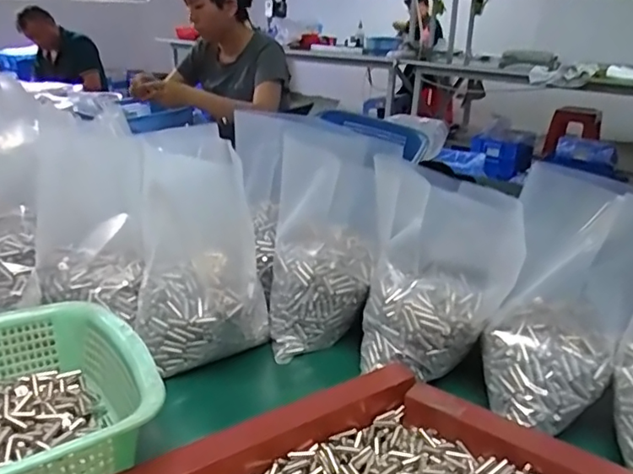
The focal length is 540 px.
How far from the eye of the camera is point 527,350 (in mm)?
462

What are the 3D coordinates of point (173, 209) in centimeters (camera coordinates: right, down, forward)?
(-14.1, -2.7, 53.6)

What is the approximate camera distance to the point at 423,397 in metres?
0.459

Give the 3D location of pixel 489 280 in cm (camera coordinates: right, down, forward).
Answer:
(15.9, 4.0, 49.7)

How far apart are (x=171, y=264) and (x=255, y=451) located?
0.765 feet

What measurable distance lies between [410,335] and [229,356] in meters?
0.190

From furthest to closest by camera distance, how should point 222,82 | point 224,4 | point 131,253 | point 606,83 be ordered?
point 606,83 → point 222,82 → point 224,4 → point 131,253

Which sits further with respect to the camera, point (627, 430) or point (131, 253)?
point (131, 253)

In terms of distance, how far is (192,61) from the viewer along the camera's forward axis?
1654 millimetres

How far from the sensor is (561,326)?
48.4 centimetres

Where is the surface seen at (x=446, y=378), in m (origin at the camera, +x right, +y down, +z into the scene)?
(0.130, 0.141, 0.541)

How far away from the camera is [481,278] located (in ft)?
1.658

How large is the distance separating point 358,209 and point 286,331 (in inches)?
6.21

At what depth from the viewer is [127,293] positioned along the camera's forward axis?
563 millimetres

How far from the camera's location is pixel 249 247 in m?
0.542

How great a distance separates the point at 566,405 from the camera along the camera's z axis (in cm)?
44.8

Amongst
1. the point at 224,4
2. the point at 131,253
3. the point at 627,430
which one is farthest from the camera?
the point at 224,4

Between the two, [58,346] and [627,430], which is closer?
[627,430]

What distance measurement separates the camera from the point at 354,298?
56.5 centimetres

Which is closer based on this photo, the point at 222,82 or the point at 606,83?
the point at 222,82

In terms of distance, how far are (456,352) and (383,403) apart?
0.086 meters

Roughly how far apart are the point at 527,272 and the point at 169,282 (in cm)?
33.7

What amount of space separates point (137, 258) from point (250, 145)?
18.6 centimetres
